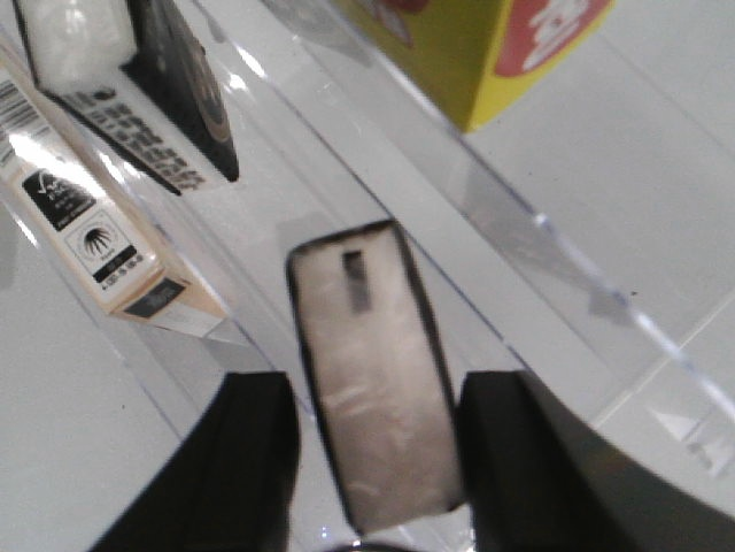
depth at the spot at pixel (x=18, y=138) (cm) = 18
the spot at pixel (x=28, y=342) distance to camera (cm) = 26
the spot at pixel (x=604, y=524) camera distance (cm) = 7
